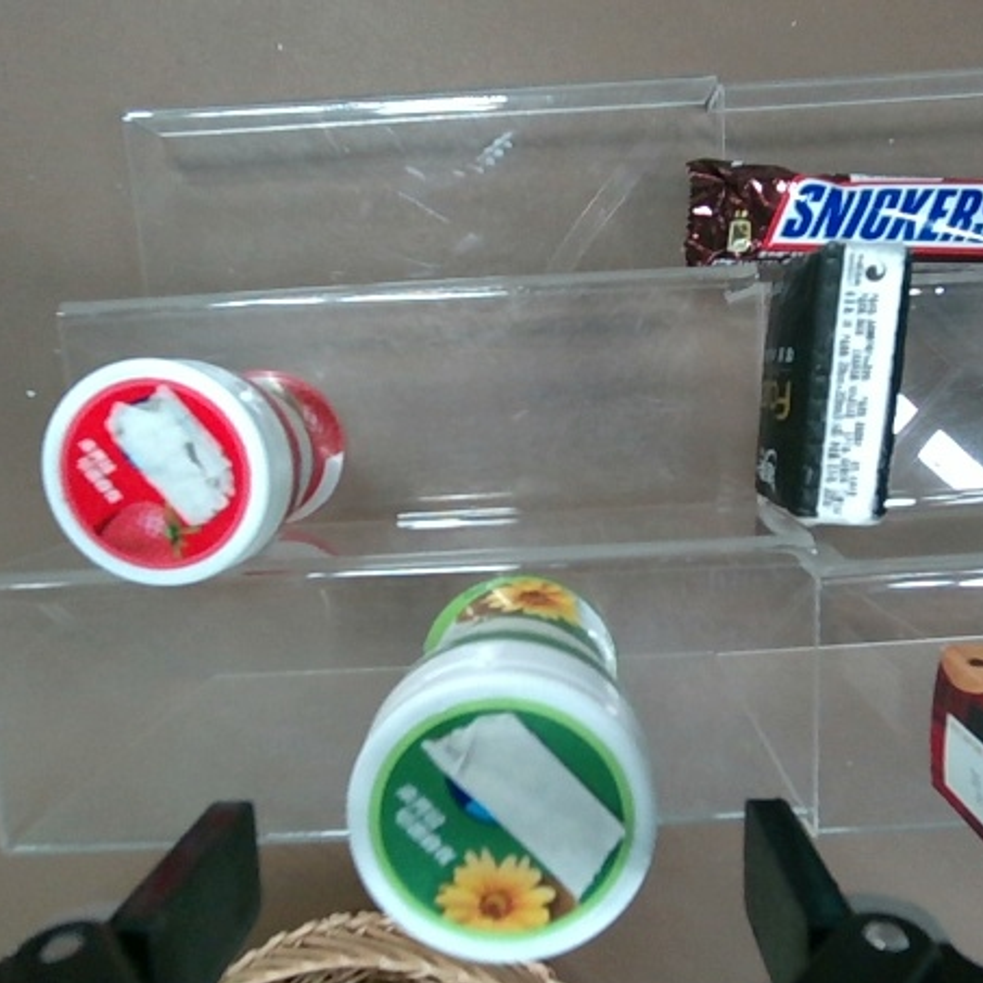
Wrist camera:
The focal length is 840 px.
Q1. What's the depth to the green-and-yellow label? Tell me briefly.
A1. Relative to the camera, the green-and-yellow label sits at a depth of 14.3 cm.

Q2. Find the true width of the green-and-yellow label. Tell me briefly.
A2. From the image, the width of the green-and-yellow label is estimated at 4.5 cm.

